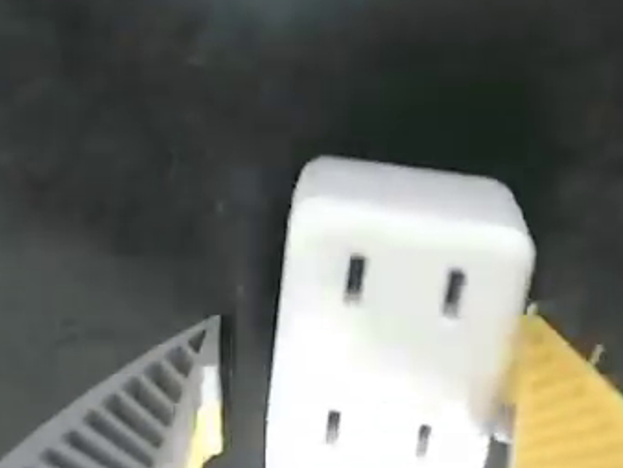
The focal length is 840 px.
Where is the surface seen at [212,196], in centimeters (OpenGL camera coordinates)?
(-1.4, 0.6, -12.2)

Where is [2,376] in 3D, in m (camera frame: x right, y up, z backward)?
(-0.052, -0.024, -0.139)

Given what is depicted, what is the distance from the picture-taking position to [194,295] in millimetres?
130

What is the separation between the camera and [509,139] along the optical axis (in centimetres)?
11.5

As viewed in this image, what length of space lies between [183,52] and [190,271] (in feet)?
0.111

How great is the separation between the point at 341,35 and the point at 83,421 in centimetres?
5.9

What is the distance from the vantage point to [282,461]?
0.126 m

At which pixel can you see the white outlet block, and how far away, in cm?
(387, 402), 11.8 cm

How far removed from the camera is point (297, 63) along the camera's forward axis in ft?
0.372

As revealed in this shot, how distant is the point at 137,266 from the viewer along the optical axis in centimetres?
12.8

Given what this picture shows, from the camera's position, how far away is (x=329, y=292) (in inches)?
4.36

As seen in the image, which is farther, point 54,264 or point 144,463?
point 54,264

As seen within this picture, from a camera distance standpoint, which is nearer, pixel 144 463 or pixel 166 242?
pixel 144 463

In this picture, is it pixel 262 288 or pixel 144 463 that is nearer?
pixel 144 463

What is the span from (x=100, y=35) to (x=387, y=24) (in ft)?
0.129

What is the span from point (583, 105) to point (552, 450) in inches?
1.78

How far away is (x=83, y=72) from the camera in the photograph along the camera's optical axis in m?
0.116

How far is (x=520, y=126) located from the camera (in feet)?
0.376
